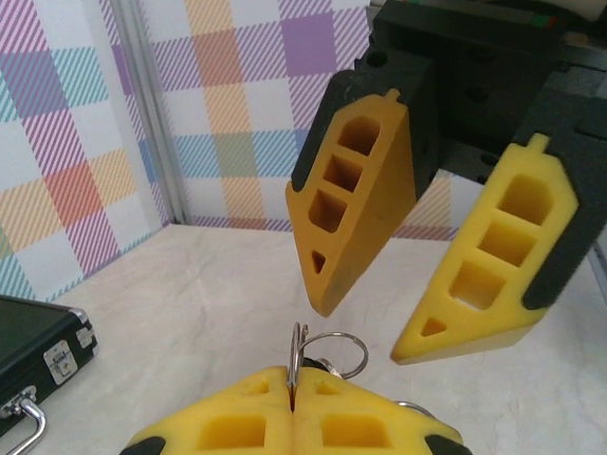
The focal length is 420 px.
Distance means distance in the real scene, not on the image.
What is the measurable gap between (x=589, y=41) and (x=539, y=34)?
0.011 m

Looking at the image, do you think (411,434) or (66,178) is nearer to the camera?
(411,434)

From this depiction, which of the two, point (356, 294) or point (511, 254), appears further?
point (356, 294)

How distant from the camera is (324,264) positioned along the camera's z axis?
12.0 cm

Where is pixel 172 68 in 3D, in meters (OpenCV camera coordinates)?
(-0.247, -0.300, 0.778)

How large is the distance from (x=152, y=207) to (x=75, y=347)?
0.456 metres

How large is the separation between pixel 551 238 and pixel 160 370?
0.429 metres

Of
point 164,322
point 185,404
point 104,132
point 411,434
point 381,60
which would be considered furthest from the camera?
point 104,132

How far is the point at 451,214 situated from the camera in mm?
697

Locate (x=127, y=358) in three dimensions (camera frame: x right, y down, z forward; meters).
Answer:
(-0.201, 0.149, 0.461)

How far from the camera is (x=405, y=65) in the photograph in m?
0.121

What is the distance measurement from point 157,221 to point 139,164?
0.408ft

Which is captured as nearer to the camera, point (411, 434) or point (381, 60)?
point (411, 434)

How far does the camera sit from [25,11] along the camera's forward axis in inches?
23.44

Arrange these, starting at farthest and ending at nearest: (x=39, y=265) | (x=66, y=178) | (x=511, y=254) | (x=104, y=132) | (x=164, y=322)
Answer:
(x=104, y=132) > (x=66, y=178) > (x=39, y=265) > (x=164, y=322) > (x=511, y=254)

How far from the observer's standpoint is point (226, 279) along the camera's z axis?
0.600 m

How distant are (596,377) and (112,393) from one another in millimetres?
457

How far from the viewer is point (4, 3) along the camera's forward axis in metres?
0.569

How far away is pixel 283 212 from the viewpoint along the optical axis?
822 mm

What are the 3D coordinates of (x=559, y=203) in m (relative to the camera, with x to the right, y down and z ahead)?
(0.058, -0.005, 0.096)

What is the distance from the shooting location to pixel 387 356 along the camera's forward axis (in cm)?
42.1

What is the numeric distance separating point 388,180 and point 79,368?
45.2 centimetres

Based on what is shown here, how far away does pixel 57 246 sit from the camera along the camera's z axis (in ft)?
2.138
